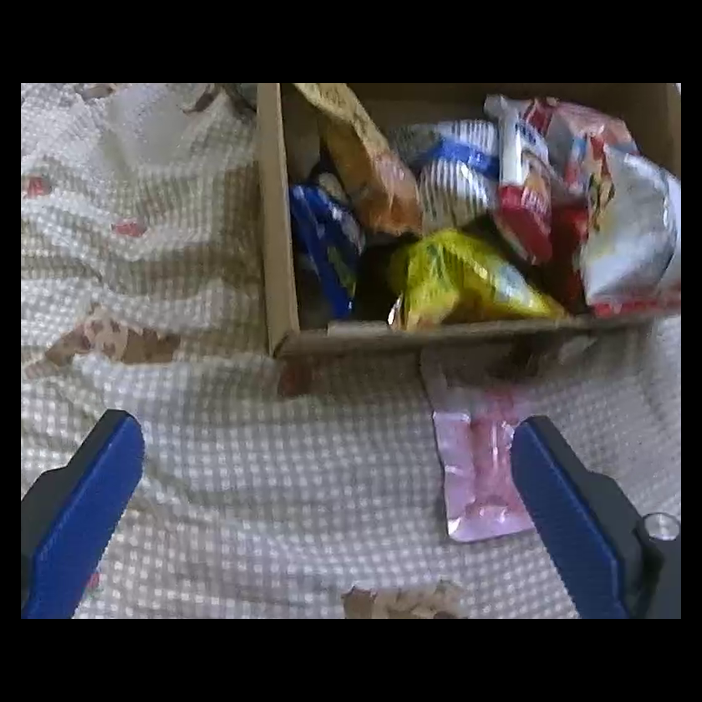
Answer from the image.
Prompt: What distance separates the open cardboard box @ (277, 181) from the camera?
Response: 0.207 m

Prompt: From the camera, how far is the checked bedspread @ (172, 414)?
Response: 0.236 m

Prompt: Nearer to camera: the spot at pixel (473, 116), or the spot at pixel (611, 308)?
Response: the spot at pixel (611, 308)

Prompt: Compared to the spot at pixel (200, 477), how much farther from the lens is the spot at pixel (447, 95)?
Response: 0.092 m

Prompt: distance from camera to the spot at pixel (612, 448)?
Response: 0.279 m

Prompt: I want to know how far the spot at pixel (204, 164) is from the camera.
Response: 0.302 m

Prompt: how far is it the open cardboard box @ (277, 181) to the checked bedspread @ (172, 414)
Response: 0.120 m

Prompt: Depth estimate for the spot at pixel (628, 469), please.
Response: 0.275 m

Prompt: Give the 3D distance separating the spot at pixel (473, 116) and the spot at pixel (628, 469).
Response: 0.263 m

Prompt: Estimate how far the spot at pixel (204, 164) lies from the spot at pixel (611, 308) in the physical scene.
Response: 0.252 m

